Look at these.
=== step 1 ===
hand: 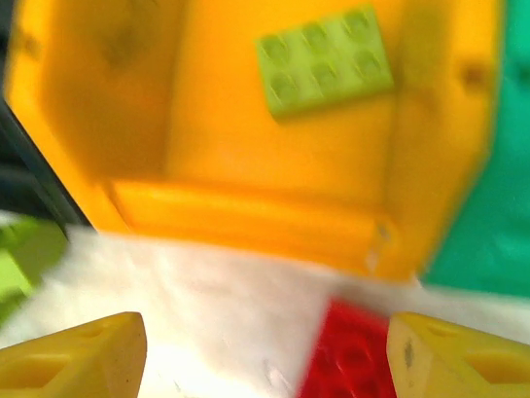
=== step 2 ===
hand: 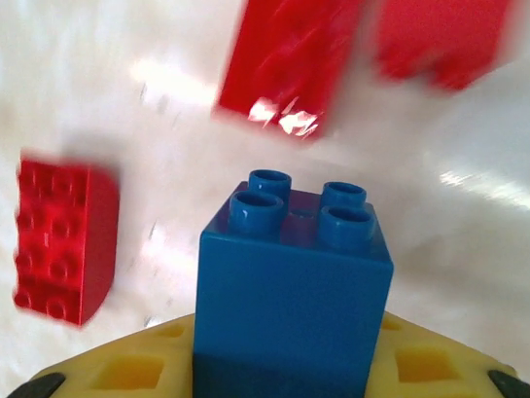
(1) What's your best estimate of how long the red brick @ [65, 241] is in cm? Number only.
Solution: 6.1
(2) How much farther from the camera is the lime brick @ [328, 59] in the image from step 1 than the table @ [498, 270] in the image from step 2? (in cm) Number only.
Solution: 2.2
